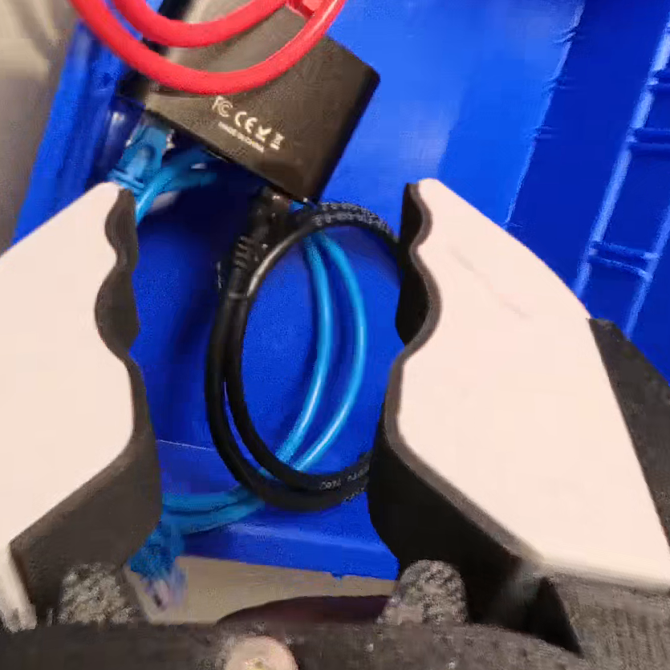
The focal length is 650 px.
- Please verify whether the lens is less than 11 centimeters from the black switch near <294, 104>. Yes or no?
- No.
- Quick check: how far is the surface at <150, 569> from the black switch near <294, 104>? A rough figure will do.
- About 15 centimeters.
- how far away is the surface at <513, 157> from the camera in this shot
A rough figure will do.
- About 30 centimeters.
- the surface at <150, 569> further than 49 centimeters from cam
Yes or no?
- No.
- Along the camera's optical axis, how much farther is the surface at <314, 241> than the surface at <14, 471>? A rough figure will do.
- About 20 centimeters.
- What's the z-distance of the surface at <413, 489> from the camera? A rough figure will do.
- About 7 centimeters.
- I'm checking: the surface at <123, 384> further than 5 centimeters from the camera? Yes or no?
- Yes.
